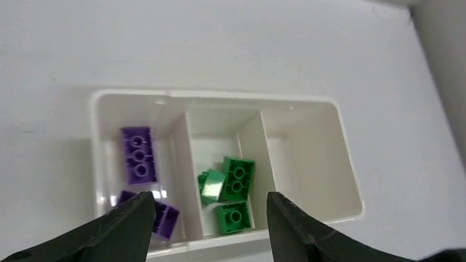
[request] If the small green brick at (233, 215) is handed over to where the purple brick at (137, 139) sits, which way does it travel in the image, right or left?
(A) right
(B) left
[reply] B
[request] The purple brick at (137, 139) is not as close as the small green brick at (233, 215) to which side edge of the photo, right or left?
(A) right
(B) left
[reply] A
